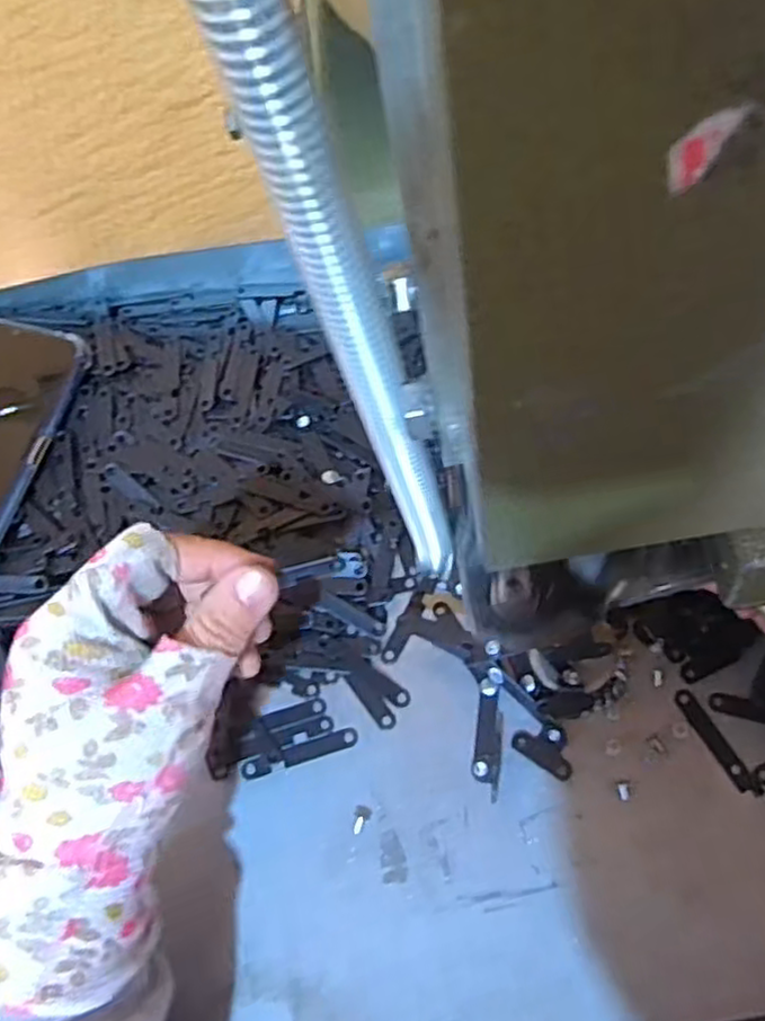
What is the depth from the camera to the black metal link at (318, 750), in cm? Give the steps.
Opposite edges: (281, 759), (356, 734)
True size parallel to the image plane ~ 3.6 cm
Size in the image = sqrt((356 - 281)**2 + (759 - 734)**2) = 79 px
Focal length ~ 790 px
Distance = focal length * true size / size in the image = 790 * 3.6 / 79 = 36.0 cm
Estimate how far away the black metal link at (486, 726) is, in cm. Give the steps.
Opposite edges: (491, 681), (483, 783)
True size parallel to the image plane ~ 4.6 cm
Size in the image = sqrt((491 - 483)**2 + (783 - 681)**2) = 102 px
Distance = focal length * true size / size in the image = 790 * 4.6 / 102 = 35.6 cm
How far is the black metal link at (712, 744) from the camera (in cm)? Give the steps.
Opposite edges: (678, 690), (750, 791)
True size parallel to the image plane ~ 5.6 cm
Size in the image = sqrt((750 - 678)**2 + (791 - 690)**2) = 124 px
Distance = focal length * true size / size in the image = 790 * 5.6 / 124 = 35.7 cm
